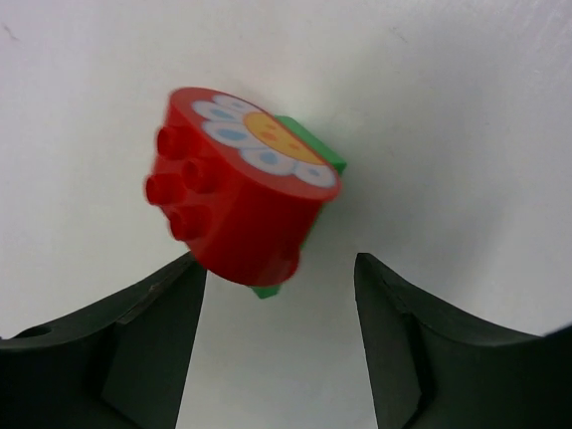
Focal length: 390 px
In this photo, of the spot at (454, 11) and the spot at (0, 27), the more distant one is the spot at (0, 27).
The spot at (338, 31) lies at a distance from the spot at (383, 154) of about 4 centimetres.
Straight-line distance, the spot at (0, 27) to the spot at (336, 34): 15 centimetres.
Looking through the camera, the spot at (383, 154) is about 14 centimetres away.
Judging by eye, the spot at (338, 31) is 13 centimetres from the camera.
The spot at (243, 49) lies at roughly 14 centimetres from the camera.
